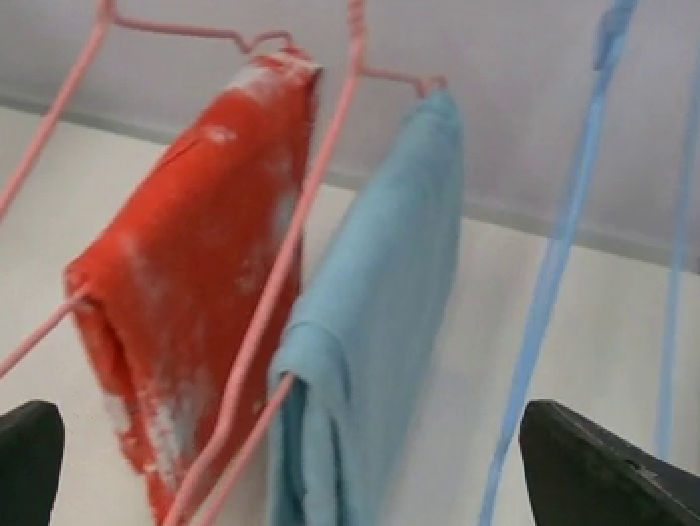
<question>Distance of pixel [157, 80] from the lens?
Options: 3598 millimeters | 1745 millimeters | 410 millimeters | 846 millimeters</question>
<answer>846 millimeters</answer>
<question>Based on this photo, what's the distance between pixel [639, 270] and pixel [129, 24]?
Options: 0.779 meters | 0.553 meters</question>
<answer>0.553 meters</answer>
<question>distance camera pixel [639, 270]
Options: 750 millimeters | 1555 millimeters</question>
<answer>750 millimeters</answer>
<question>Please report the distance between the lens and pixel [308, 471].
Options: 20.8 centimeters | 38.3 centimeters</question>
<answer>38.3 centimeters</answer>
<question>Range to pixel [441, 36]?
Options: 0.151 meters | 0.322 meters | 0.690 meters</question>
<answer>0.690 meters</answer>
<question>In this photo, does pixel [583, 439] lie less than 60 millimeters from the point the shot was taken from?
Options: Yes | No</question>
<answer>No</answer>
